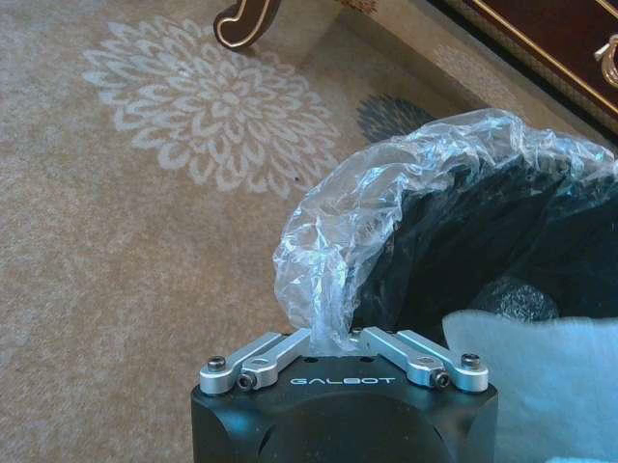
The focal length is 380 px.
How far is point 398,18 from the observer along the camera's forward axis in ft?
4.509

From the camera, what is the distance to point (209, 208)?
1.800ft

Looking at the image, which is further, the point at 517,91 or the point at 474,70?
the point at 517,91

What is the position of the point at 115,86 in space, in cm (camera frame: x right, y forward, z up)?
(-30.4, 58.6, 23.4)

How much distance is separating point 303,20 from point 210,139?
1.911 ft

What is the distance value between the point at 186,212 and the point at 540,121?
1543 millimetres

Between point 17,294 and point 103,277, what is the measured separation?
0.080 metres

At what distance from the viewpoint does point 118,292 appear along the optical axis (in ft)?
1.413

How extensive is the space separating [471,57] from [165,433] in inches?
66.76

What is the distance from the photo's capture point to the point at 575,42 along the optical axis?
611 mm

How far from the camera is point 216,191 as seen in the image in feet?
1.873

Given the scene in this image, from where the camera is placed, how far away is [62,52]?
573mm

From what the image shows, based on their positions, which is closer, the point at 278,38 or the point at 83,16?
the point at 83,16

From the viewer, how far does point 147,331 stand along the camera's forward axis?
0.424 metres

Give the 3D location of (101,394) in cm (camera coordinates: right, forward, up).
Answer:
(-20.7, 37.3, -15.7)

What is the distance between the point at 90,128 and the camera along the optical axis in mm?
526

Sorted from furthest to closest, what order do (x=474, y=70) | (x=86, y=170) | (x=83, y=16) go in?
(x=474, y=70), (x=83, y=16), (x=86, y=170)

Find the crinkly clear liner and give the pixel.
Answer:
(386, 203)
